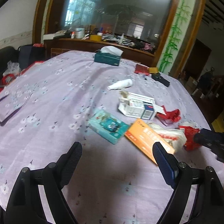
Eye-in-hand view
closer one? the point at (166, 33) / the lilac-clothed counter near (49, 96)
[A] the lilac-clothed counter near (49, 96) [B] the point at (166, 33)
A

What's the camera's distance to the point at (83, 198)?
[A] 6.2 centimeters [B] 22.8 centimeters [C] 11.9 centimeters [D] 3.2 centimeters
C

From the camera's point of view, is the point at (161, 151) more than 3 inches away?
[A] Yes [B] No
A

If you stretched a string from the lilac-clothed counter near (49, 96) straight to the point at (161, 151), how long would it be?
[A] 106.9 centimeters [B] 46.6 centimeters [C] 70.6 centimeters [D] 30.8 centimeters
D

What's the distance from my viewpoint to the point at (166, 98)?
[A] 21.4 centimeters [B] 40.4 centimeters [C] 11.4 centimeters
B

